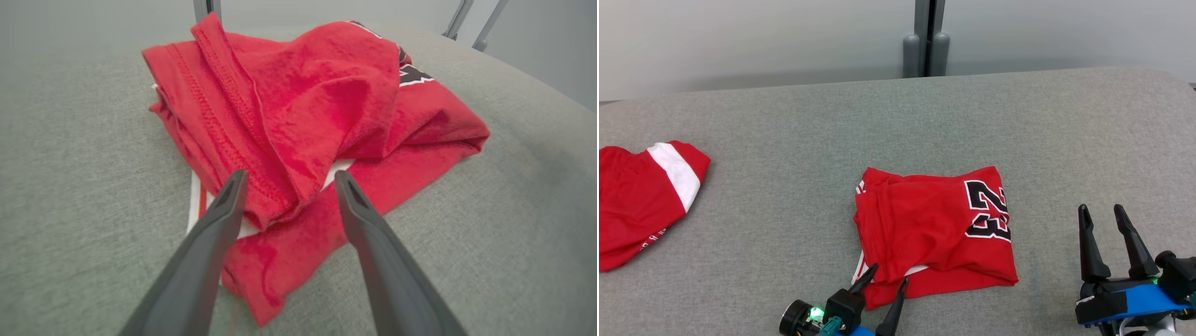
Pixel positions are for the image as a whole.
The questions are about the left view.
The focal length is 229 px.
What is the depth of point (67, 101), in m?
0.17
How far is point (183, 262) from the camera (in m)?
0.06
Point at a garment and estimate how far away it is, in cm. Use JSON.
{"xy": [308, 102], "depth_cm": 13.9}
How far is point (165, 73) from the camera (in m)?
0.13
